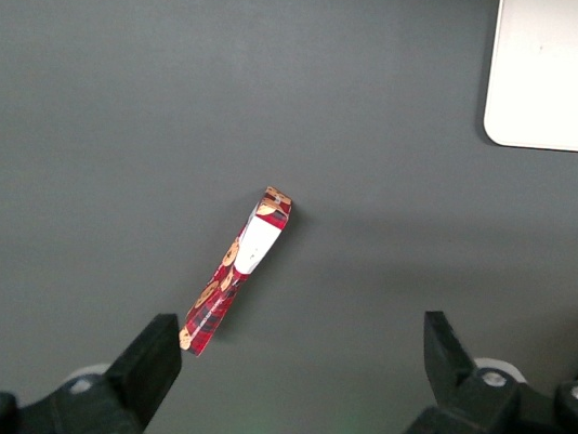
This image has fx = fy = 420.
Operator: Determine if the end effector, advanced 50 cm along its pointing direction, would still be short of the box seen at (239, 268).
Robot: No.
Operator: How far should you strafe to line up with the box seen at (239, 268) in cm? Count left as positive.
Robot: +10.1
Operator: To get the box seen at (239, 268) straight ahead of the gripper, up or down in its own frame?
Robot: down
